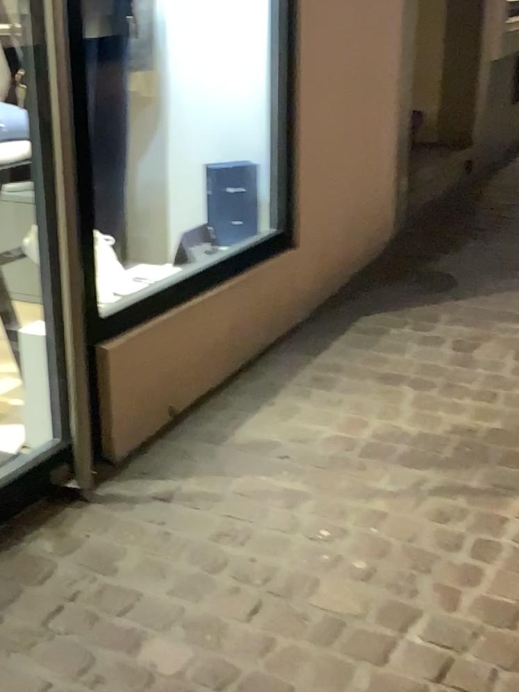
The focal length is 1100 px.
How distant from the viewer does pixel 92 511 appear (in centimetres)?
252

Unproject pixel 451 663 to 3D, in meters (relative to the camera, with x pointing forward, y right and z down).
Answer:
(2.03, 0.35, 0.58)

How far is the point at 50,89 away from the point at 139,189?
1686 mm

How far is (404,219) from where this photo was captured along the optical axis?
15.6 feet

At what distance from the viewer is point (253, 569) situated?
2.31 metres

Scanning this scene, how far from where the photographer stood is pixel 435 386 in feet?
10.5

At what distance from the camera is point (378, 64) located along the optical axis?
4.16 meters

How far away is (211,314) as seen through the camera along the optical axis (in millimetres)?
3174

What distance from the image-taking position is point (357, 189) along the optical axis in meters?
4.10

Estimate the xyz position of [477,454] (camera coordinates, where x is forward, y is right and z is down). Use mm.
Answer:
(2805, 549, 274)

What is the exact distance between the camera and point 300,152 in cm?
359

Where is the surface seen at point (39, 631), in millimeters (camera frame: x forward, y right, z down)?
(2074, -416, 542)

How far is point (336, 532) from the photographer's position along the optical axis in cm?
246

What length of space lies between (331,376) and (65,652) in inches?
57.7
